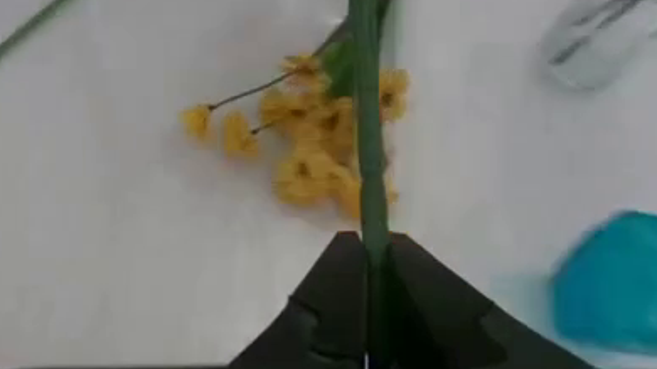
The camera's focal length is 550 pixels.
| the point at (400, 152) z distance from camera | 14.3 inches |
| the yellow spray located at (310, 142) range from camera | 12.6 inches |
| the point at (300, 157) distance from lens | 12.4 inches |
